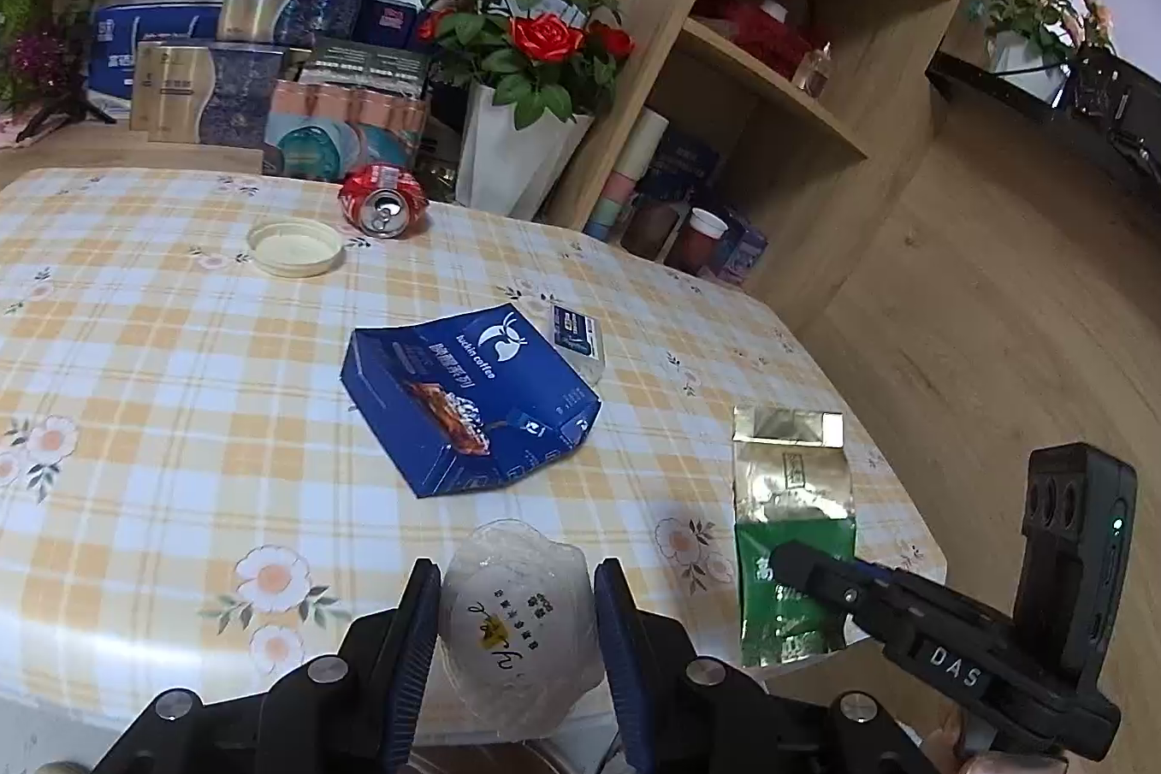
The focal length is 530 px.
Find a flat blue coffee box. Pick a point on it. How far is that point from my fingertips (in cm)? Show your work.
Where the fingertips would meet: pixel (513, 573), depth ≈ 13.1 cm
Flat blue coffee box: pixel (471, 403), depth ≈ 36.0 cm
Forward = object depth − fingertip depth = 36.0 − 13.1 = 22.9 cm
Right of the fingertips ≈ -2.9 cm
Down from the fingertips ≈ -5.7 cm
Straight-line distance = √(forward² + right² + down²) = √(22.9² + (-2.9)² + (-5.7)²) = 23.8 cm
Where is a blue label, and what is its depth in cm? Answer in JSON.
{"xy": [576, 330], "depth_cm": 45.5}
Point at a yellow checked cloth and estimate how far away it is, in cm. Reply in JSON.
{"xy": [133, 398], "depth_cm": 27.2}
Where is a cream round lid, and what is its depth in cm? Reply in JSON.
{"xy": [296, 246], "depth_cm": 44.3}
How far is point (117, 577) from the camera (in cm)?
20.1
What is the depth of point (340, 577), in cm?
25.5
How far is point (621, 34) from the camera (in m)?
0.53
